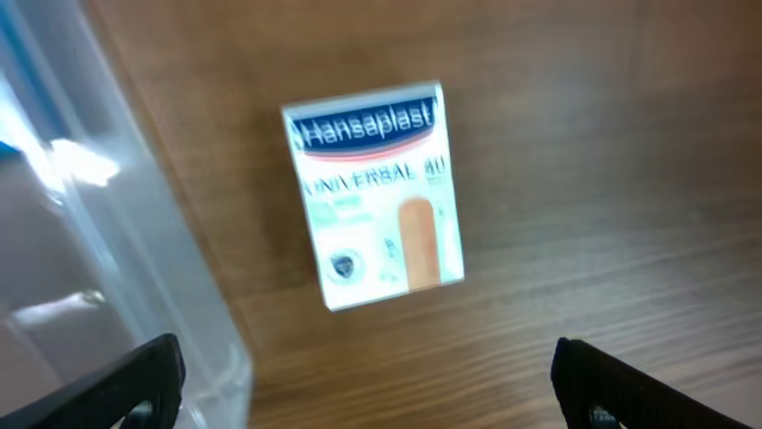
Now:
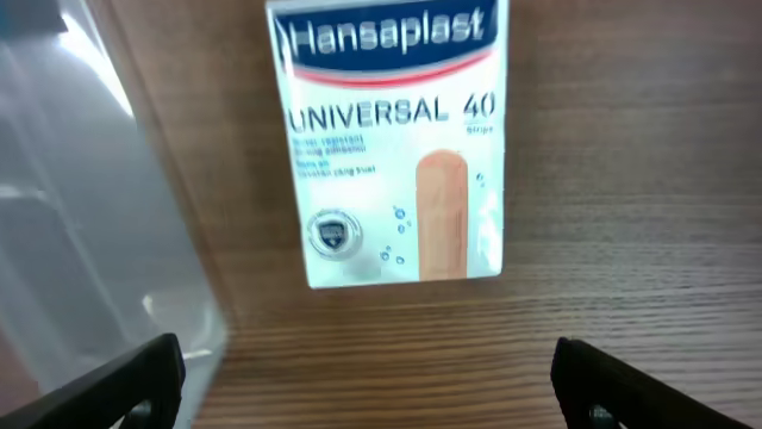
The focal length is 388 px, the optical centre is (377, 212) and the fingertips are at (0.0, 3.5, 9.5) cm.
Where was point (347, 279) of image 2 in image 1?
[357, 298]
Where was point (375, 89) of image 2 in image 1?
[364, 162]
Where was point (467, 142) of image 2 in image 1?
[429, 190]
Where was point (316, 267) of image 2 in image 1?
[332, 293]
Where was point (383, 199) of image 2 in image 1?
[377, 235]
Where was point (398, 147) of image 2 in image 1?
[384, 199]
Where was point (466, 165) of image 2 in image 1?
[431, 205]
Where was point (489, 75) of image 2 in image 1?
[438, 146]
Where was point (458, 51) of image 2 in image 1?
[417, 133]
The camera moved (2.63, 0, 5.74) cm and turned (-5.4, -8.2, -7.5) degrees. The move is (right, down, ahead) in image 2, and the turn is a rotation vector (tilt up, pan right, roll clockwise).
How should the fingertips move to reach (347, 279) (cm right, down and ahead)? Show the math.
Match in image 1: (357, 298)
Lens distortion: small
With the camera's turn undone = (357, 298) rotated by (5.4, 8.2, 7.5) degrees = (404, 261)
Parallax in x = 404 − 347 = 57 px
Pixels from centre = 404 − 377 = 27 px
Depth = (focal length × move right − pixels from centre × move ahead) / parallax = (388 × 2.63 − 27 × 5.74) / 57 = (1020.44 − 154.98) / 57 = 865.46 / 57 = 15.2 cm
Right of the camera = (x − centre x) × depth / focal length = (347 − 377) × 15.2 / 388 = -1.2 cm
Down from the camera = (y − centre y) × depth / focal length = (279 − 212) × 15.2 / 388 = 2.6 cm
Offset = (right, down, depth) − fingertips = (-1.2, 2.6, 15.2) − (0.0, 3.5, 9.5) = (-1.2, -0.9, 5.7) cm
Would closing now pinch that exact spot? no
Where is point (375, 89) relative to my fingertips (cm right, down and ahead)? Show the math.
Match in image 1: (364, 162)
Lens distortion: small
With the camera's turn undone = (364, 162) rotated by (5.4, 8.2, 7.5) degrees = (429, 126)
Parallax in x = 429 − 375 = 54 px
Pixels from centre = 429 − 377 = 52 px
Depth = (focal length × move right − pixels from centre × move ahead) / parallax = (388 × 2.63 − 52 × 5.74) / 54 = (1020.44 − 298.48) / 54 = 721.96 / 54 = 13.4 cm
Right of the camera = (x − centre x) × depth / focal length = (375 − 377) × 13.4 / 388 = -0.1 cm
Down from the camera = (y − centre y) × depth / focal length = (89 − 212) × 13.4 / 388 = -4.2 cm
Offset = (right, down, depth) − fingertips = (-0.1, -4.2, 13.4) − (0.0, 3.5, 9.5) = (-0.1, -7.7, 3.9) cm
Would closing now pinch that exact spot? no
